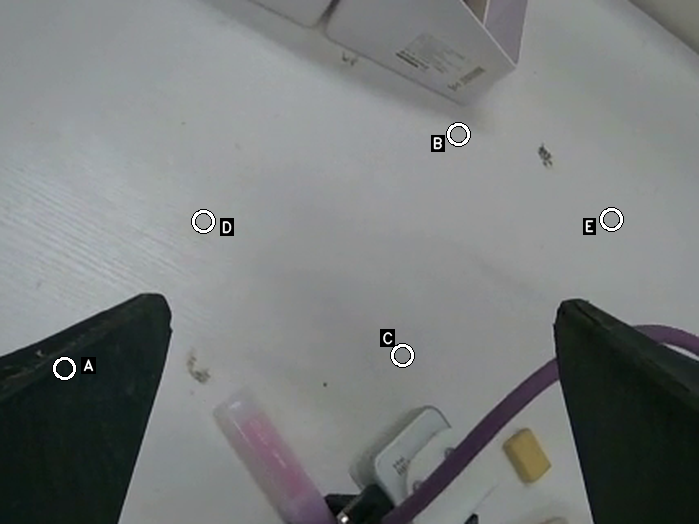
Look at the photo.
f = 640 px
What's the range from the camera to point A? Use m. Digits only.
0.105
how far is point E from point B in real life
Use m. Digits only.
0.171
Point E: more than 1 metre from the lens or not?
no
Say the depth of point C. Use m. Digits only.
0.457
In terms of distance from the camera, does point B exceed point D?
yes
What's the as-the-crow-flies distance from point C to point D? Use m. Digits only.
0.166
